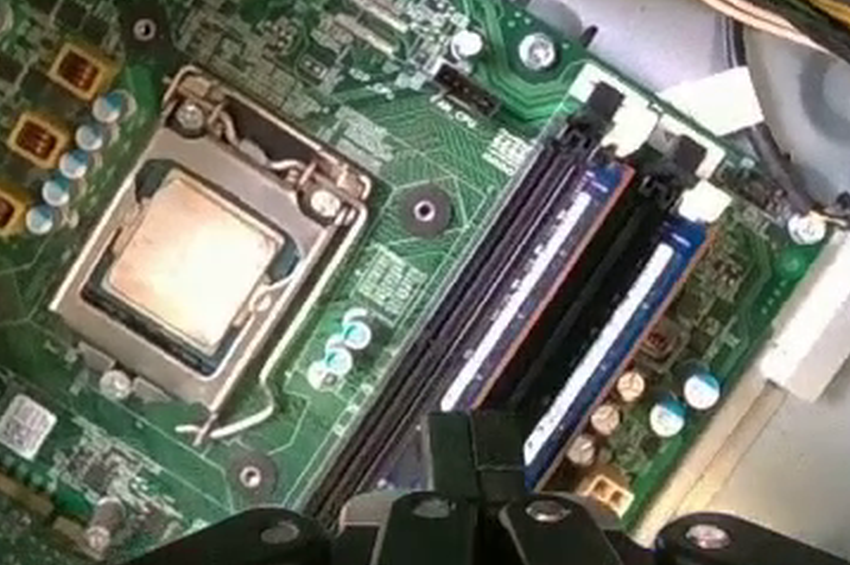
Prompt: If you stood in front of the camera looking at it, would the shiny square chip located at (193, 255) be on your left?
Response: no

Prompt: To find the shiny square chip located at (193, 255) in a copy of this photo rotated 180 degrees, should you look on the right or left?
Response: right

